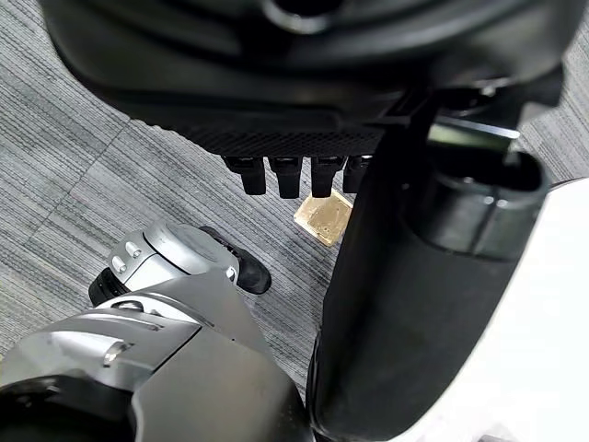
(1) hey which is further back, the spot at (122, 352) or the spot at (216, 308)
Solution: The spot at (216, 308).
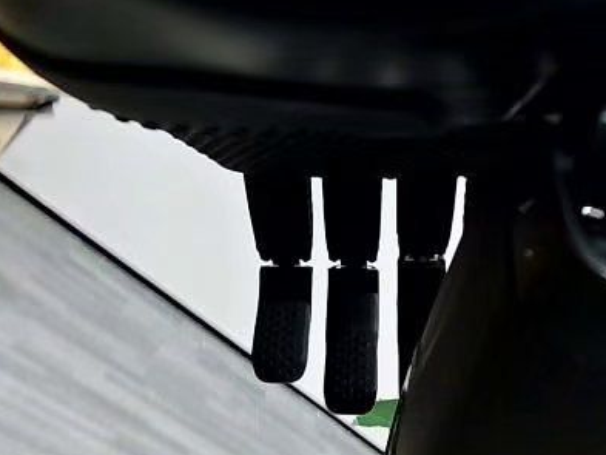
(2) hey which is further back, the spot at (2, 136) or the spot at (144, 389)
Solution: The spot at (144, 389).
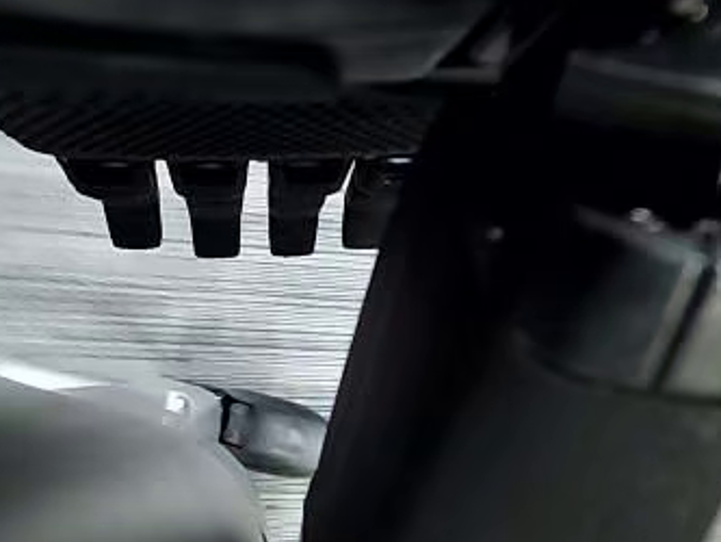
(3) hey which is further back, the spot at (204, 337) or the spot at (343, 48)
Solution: The spot at (204, 337).
